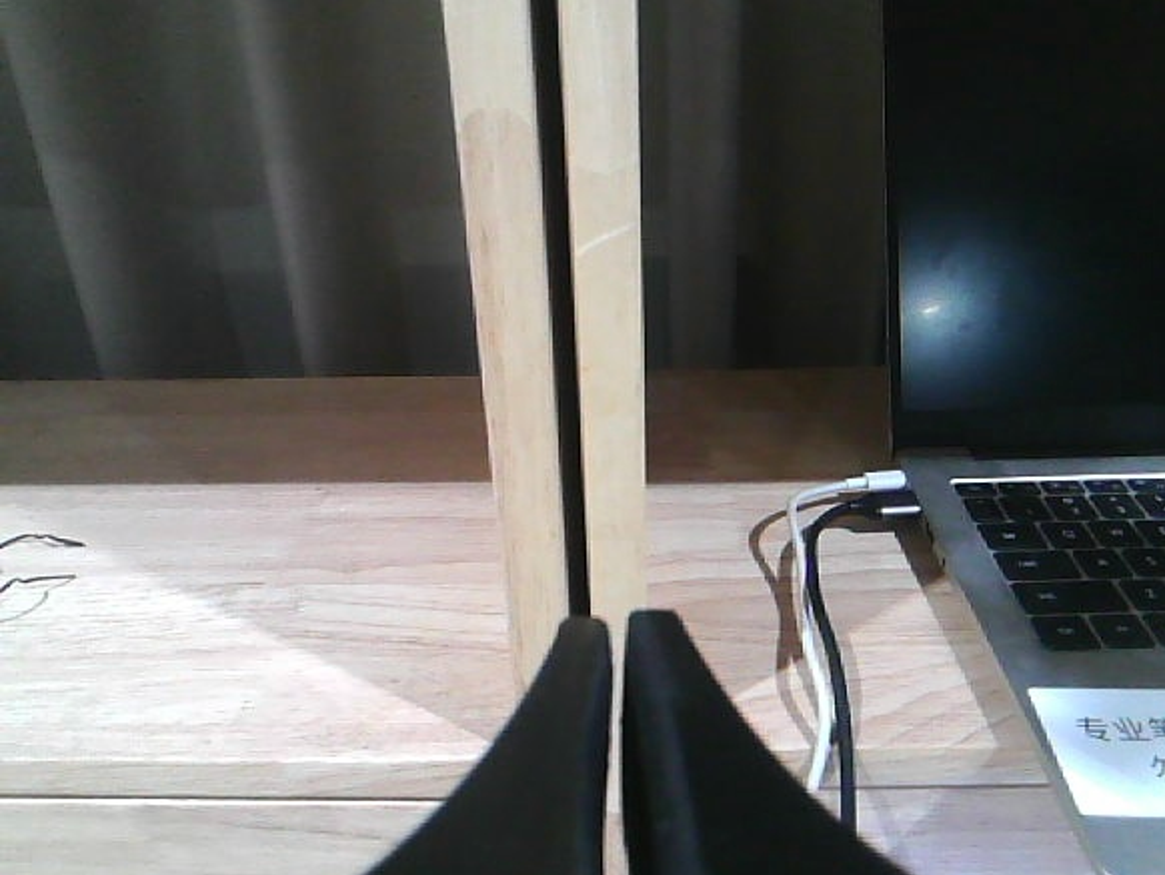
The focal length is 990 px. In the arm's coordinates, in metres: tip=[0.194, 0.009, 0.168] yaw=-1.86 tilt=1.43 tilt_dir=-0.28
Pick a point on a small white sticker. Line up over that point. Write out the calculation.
Small white sticker: pixel (1135, 751)
Going straight down, the gripper lands: below the picture
Error right in the picture: about 0.153 m
Error up in the picture: about 0.126 m
Picture right, in the arm's axes = (cos(yaw), sin(yaw)) = (cos(-1.86), sin(-1.86)) = (-0.285, -0.958)
Picture up, in the arm's axes = (-sin(yaw), cos(yaw)) = (0.958, -0.285)
Move = error right * picture right + error up * picture up = 0.153 * (-0.285, -0.958) + 0.126 * (0.958, -0.285) = (0.077, -0.182) m
Goal = tip + move = (0.194, 0.009) + (0.077, -0.182) = (0.271, -0.173) m
Length of the move = sqrt(0.077^2 + (-0.182)^2) = 0.198 m
Already lined up (within 0.02 m)? 0.198 >= 0.02, so no
